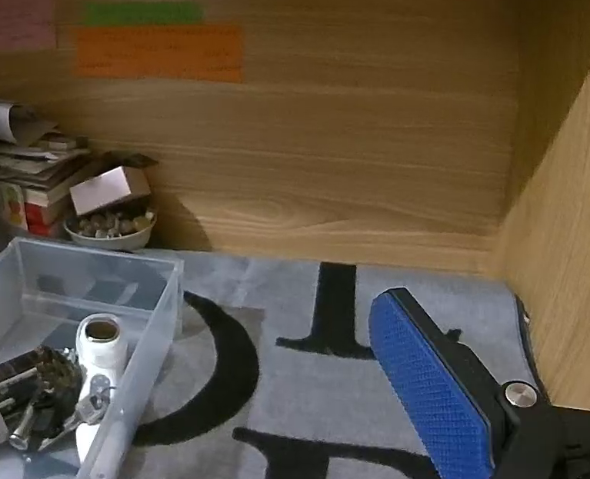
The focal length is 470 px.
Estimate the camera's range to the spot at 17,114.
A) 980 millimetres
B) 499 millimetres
B) 499 millimetres
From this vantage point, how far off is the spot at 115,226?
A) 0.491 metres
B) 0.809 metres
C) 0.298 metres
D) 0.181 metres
A) 0.491 metres
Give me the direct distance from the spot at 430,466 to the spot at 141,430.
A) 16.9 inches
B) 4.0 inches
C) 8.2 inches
C) 8.2 inches
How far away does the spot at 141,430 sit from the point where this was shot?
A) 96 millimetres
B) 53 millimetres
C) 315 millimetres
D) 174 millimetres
C) 315 millimetres
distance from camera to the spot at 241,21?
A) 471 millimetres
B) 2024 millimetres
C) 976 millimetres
A) 471 millimetres
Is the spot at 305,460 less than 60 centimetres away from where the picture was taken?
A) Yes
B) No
A) Yes
